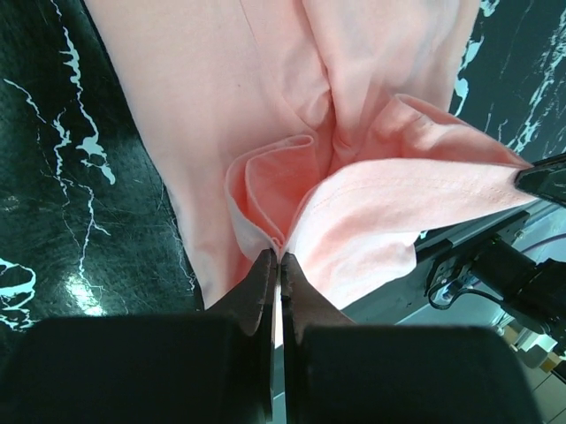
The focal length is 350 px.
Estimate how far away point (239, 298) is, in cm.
9.2
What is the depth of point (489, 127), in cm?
32.9
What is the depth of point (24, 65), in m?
0.128
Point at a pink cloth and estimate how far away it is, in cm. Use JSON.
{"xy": [299, 132], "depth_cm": 20.1}
